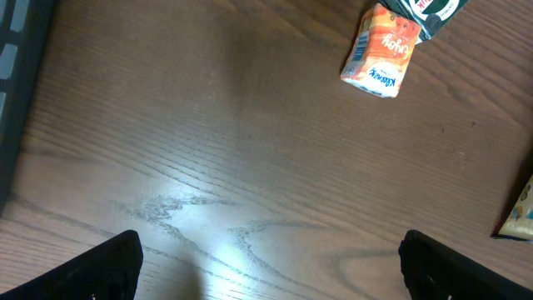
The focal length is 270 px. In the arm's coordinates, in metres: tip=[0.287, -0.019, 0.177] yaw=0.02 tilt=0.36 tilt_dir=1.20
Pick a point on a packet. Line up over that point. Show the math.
Packet: pixel (431, 12)
Going straight down, the gripper lands at: (240, 161)
Gap right in the image ≈ 0.180 m
Gap up in the image ≈ 0.145 m
Image right, in the arm's axes = (cos(yaw), sin(yaw)) = (cos(0.02), sin(0.02)) = (1.000, 0.020)
Image up, in the arm's axes = (-sin(yaw), cos(yaw)) = (-0.020, 1.000)
Move = gap right · image right + gap up · image up = 0.180 · (1.000, 0.020) + 0.145 · (-0.020, 1.000) = (0.177, 0.149) m
Target = tip + move = (0.287, -0.019) + (0.177, 0.149) = (0.464, 0.130) m
Length of the move = √(0.177² + 0.149²) = 0.231 m
Lined up before the move (within 0.02 m)? 0.231 ≥ 0.02, so no
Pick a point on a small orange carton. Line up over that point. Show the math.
Small orange carton: pixel (375, 70)
Going straight down, the gripper lands at: (240, 161)
Gap right in the image ≈ 0.124 m
Gap up in the image ≈ 0.090 m
Image right, in the arm's axes = (cos(yaw), sin(yaw)) = (cos(0.02), sin(0.02)) = (1.000, 0.020)
Image up, in the arm's axes = (-sin(yaw), cos(yaw)) = (-0.020, 1.000)
Move = gap right · image right + gap up · image up = 0.124 · (1.000, 0.020) + 0.090 · (-0.020, 1.000) = (0.122, 0.092) m
Target = tip + move = (0.287, -0.019) + (0.122, 0.092) = (0.409, 0.073) m
Length of the move = √(0.122² + 0.092²) = 0.153 m
Lined up before the move (within 0.02 m)? 0.153 ≥ 0.02, so no
